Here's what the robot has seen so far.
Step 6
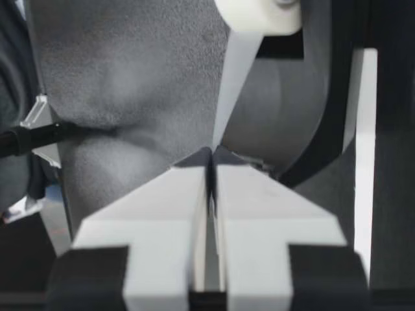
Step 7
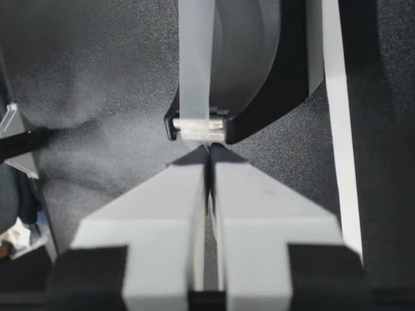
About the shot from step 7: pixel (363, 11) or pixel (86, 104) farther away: Pixel (86, 104)
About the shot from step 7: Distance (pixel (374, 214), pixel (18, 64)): 319mm
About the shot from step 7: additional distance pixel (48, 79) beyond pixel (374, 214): 145mm
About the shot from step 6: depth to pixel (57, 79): 384mm
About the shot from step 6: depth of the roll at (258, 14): 161mm
